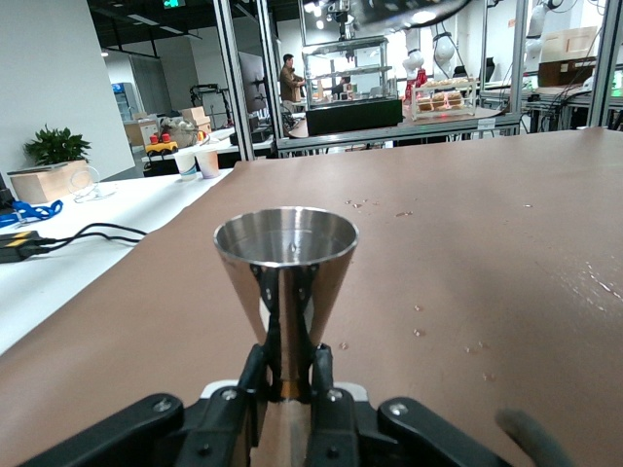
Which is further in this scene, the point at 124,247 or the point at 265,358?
the point at 124,247

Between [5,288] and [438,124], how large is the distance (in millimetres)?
1760

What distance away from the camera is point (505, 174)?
81.5 centimetres

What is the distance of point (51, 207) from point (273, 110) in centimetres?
120.3

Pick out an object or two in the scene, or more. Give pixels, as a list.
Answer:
- cup (286, 259)

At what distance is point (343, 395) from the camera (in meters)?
0.118

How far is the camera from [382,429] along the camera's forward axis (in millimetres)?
108

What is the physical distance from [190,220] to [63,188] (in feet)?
2.375

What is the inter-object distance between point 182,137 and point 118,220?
134.9cm

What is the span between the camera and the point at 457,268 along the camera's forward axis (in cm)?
45.5

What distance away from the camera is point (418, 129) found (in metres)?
1.825

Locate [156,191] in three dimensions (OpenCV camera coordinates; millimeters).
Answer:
(-480, -141, 1140)

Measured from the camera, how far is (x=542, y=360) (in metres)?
0.298

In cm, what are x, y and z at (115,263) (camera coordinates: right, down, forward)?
(-33.0, 4.3, 62.3)

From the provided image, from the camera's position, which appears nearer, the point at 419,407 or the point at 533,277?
the point at 419,407

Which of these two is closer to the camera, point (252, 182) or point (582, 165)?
point (582, 165)

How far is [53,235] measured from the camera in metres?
0.822

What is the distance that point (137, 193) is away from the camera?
114.1 centimetres
